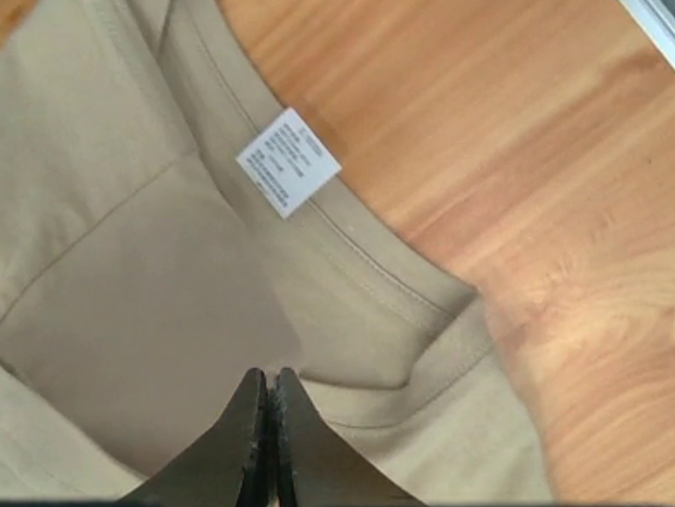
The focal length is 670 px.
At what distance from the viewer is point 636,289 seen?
264 millimetres

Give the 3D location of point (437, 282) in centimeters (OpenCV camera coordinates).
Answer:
(3.9, 1.2, 26.7)

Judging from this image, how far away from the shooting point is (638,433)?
0.270m

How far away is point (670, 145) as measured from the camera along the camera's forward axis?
0.848 feet

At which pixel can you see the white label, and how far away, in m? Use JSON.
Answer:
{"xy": [285, 160], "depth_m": 0.263}

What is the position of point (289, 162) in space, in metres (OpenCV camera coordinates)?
(-0.019, -0.035, 0.262)

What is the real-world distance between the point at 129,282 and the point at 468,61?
6.31 inches

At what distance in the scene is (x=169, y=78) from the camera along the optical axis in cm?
26.5

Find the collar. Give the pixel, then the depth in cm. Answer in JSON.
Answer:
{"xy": [303, 258], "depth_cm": 26.9}

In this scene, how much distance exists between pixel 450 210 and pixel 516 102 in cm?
4.6

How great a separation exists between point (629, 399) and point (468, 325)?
76mm

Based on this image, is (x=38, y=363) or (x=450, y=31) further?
(x=38, y=363)

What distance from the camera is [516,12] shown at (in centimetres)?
25.7

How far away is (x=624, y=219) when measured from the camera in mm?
262

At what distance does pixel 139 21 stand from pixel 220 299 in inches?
4.53

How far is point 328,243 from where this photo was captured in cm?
26.8

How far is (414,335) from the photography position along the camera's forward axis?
27.0 centimetres

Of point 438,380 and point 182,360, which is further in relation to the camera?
point 182,360
